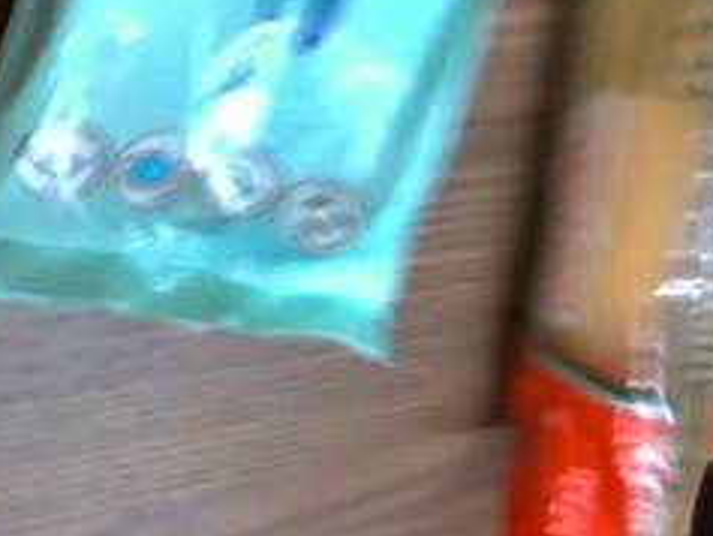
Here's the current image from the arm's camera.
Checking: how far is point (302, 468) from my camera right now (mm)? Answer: Roughly 236 mm
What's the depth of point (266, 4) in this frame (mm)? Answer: Roughly 140 mm
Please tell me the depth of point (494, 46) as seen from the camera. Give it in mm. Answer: Roughly 188 mm
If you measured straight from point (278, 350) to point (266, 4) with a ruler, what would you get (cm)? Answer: Roughly 9.3 cm
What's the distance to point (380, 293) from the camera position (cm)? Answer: Roughly 18.3 cm
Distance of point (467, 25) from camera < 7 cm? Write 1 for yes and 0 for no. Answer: 0
